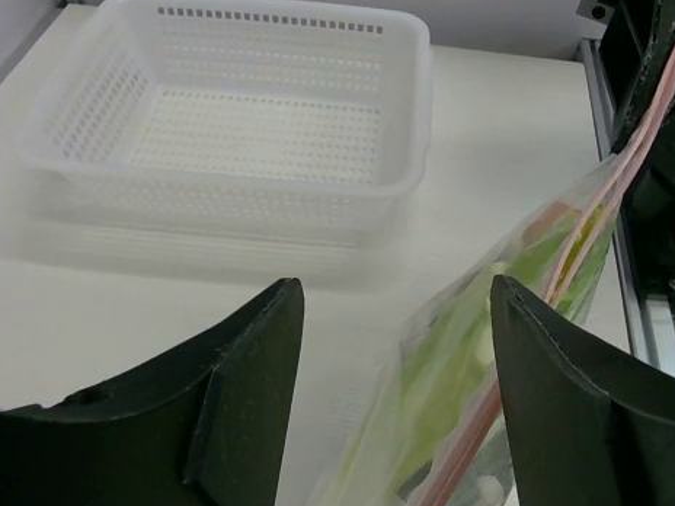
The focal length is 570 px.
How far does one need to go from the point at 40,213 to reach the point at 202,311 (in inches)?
8.14

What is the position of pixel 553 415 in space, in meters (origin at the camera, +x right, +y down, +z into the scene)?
(0.034, 0.026, 0.088)

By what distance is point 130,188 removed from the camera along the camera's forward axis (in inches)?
19.81

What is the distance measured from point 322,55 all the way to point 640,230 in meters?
0.392

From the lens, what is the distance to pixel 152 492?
6.5 centimetres

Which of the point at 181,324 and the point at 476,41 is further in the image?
the point at 476,41

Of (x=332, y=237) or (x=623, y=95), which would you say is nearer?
(x=623, y=95)

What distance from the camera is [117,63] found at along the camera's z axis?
62.1cm

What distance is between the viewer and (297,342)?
0.470ft

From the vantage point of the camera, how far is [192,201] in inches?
20.57

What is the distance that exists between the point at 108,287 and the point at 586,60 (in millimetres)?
638

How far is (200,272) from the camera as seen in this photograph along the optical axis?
1.768ft

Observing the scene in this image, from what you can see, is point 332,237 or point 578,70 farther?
point 578,70

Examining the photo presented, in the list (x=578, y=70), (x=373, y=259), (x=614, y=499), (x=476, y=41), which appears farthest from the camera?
(x=476, y=41)

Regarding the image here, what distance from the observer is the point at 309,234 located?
55.3cm

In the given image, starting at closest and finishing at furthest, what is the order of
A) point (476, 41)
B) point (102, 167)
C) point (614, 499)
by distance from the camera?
point (614, 499)
point (102, 167)
point (476, 41)

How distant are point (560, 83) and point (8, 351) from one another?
66.0cm

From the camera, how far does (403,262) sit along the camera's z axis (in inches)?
21.32

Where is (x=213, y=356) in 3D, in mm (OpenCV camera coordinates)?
(-20, 17, 95)

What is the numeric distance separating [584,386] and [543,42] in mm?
782

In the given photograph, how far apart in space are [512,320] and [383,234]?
44.2cm

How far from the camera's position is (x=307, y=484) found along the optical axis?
0.432 metres

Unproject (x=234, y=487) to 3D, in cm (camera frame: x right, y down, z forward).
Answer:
(-1.6, 3.7, 9.4)
